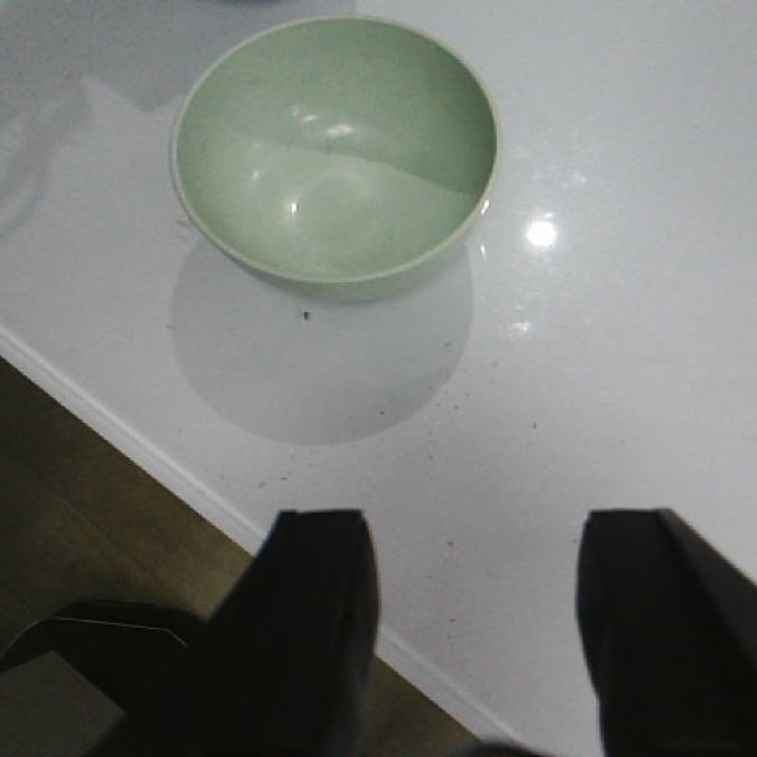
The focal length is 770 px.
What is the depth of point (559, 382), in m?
0.342
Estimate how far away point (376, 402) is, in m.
0.336
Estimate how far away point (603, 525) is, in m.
0.107
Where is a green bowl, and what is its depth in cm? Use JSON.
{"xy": [335, 142], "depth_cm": 36.9}
